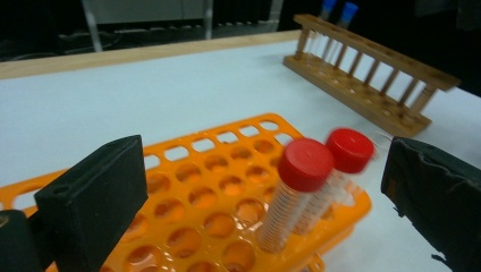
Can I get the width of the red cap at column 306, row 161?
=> From the image, the width of the red cap at column 306, row 161 is estimated at 0.7 inches.
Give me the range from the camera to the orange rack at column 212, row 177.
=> Seen from the camera, the orange rack at column 212, row 177 lies at a depth of 6.8 inches.
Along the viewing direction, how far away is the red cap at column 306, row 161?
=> Measured from the camera, the red cap at column 306, row 161 is 3.7 inches away.
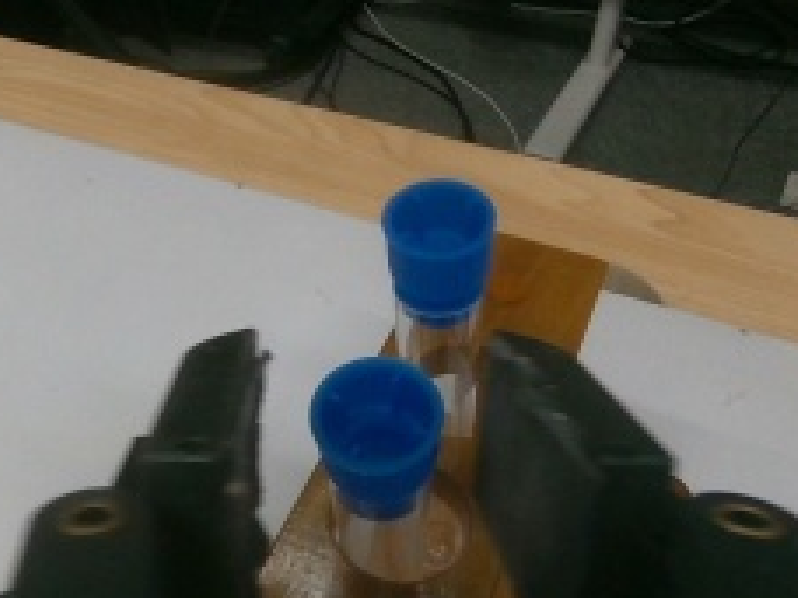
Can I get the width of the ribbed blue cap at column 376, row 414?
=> From the image, the width of the ribbed blue cap at column 376, row 414 is estimated at 0.5 inches.
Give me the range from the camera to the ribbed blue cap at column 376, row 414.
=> Seen from the camera, the ribbed blue cap at column 376, row 414 lies at a depth of 3.1 inches.
